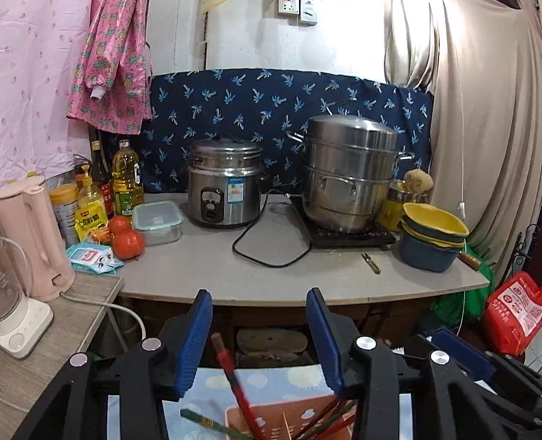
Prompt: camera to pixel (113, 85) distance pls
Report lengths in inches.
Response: 28.2 inches

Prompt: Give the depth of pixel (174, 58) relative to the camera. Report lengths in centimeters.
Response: 88.3 centimeters

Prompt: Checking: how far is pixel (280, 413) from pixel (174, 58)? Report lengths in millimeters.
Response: 1191 millimeters

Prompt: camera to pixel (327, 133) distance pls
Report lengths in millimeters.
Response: 649 millimeters

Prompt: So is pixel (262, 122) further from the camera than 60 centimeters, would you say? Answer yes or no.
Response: yes

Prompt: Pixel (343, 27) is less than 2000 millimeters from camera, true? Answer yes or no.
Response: yes

